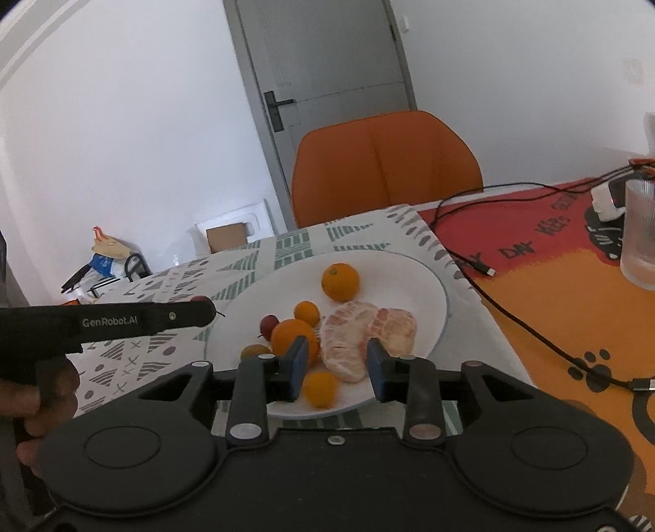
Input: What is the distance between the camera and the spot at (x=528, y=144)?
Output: Estimated at 72.8cm.
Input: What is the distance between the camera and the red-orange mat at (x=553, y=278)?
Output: Estimated at 26.4cm.
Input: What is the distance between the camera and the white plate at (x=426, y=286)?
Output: Estimated at 25.1cm.
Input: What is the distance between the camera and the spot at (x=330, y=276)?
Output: Estimated at 29.6cm.
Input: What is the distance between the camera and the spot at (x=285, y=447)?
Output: Estimated at 5.2cm.
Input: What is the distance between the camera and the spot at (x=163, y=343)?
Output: Estimated at 31.8cm.
